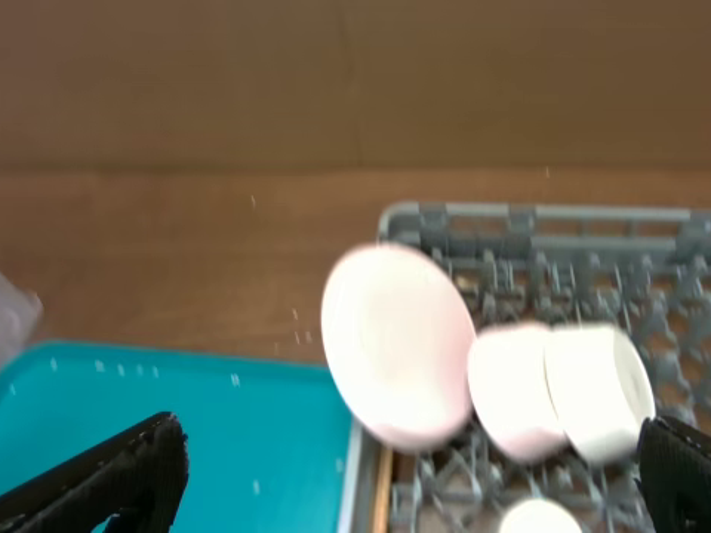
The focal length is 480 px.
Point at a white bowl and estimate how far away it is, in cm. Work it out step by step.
Position in the image: (397, 332)
Opposite edges: (398, 246), (398, 449)
Span in pixels = 449 - 246 = 203 px
True span ≈ 17.2 cm
Depth = focal length · true span / span in pixels = 480 · 17.2 / 203 = 40.7 cm
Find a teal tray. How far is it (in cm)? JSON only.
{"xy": [259, 409], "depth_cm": 49.6}
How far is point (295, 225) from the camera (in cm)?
65.6
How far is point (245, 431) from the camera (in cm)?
48.3
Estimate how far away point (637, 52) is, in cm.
56.3
